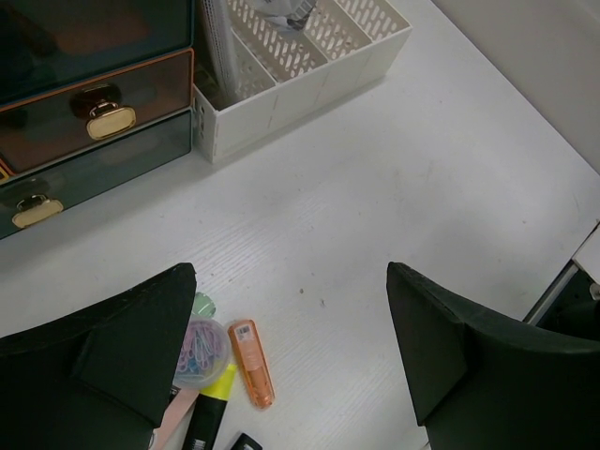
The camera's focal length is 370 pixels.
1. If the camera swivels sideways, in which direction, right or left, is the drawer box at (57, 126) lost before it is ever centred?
right
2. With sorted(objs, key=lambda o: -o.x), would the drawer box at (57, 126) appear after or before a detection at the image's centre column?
after
